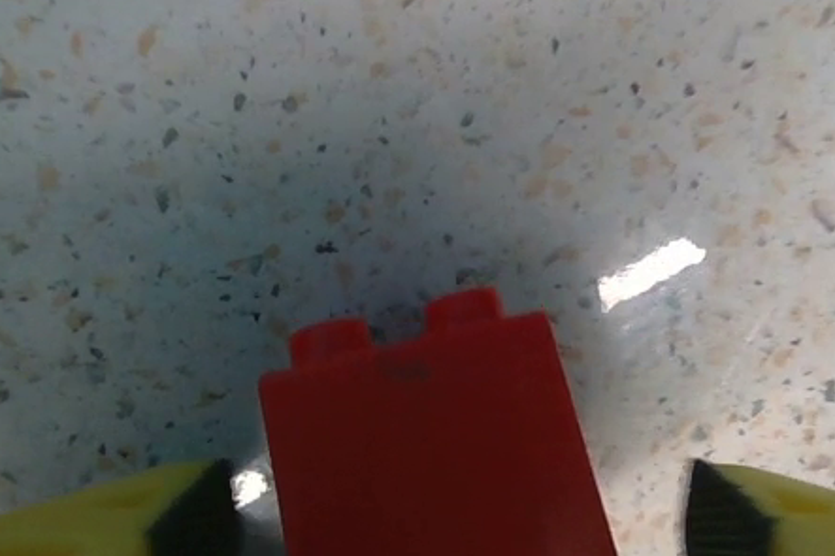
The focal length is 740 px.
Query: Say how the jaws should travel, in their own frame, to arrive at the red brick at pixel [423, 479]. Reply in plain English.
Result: 0.1in left, 0.7in up and 0.5in back.
